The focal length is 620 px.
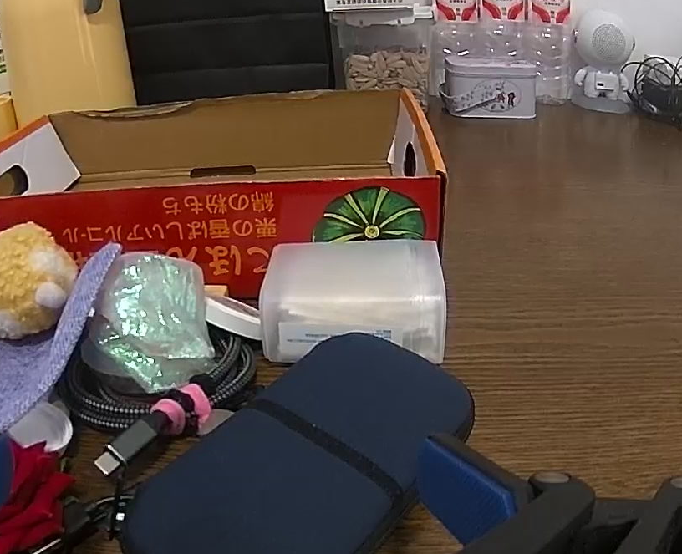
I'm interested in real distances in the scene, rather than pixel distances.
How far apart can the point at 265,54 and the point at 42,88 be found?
26.1 centimetres

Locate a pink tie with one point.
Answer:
(175, 398)

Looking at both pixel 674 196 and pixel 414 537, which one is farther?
pixel 674 196

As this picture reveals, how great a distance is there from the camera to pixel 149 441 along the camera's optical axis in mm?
222

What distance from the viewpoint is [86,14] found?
0.561 metres

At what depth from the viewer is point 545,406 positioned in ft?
0.865

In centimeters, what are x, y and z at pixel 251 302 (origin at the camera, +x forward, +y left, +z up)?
(34.2, 5.0, -1.4)

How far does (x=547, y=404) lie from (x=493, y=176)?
0.967 ft

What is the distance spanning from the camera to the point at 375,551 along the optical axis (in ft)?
0.600

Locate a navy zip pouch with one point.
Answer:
(292,474)

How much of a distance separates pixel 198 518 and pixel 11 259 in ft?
0.546

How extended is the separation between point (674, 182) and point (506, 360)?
1.134 ft

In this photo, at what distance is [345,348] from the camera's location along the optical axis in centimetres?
25.1

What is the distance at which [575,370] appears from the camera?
0.284 m

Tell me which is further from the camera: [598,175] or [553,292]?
[598,175]

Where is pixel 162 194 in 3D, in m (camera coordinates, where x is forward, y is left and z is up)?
(0.312, 0.092, 0.043)

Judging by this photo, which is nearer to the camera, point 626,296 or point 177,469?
point 177,469

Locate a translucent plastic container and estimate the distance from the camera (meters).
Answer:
(354, 298), 0.276 meters

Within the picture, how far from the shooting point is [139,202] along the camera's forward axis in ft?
1.030

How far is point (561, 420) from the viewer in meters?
0.255

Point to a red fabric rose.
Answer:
[28, 503]
